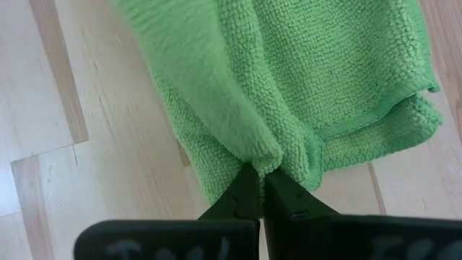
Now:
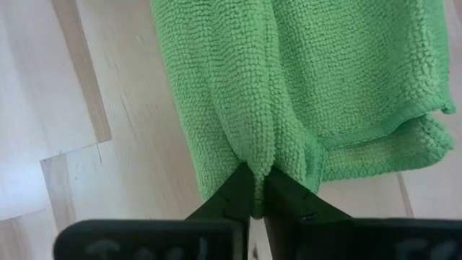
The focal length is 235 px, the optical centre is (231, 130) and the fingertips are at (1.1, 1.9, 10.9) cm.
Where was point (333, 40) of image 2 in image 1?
[317, 35]
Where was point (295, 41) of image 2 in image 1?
[280, 39]
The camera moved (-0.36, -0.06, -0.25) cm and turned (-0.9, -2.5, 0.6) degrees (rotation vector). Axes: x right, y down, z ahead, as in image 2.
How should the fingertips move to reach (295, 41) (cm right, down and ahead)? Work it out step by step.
Match in image 1: (280, 39)
Lens distortion: small
With the camera's turn undone = (280, 39) rotated by (0.9, 2.5, -0.6) degrees = (290, 33)
Shift in y = 33 - 41 = -8 px, too small to triangulate
Estimated depth: about 10.1 cm
Right of the camera = (x - centre x) * depth / focal length = (295 - 231) * 10.1 / 235 = 2.8 cm
Down from the camera = (y - centre y) * depth / focal length = (41 - 130) * 10.1 / 235 = -3.8 cm
Offset = (right, down, depth) - fingertips = (2.8, -3.8, 10.1) - (1.1, 1.9, 10.9) = (1.7, -5.7, -0.8) cm
Between the fingers? no
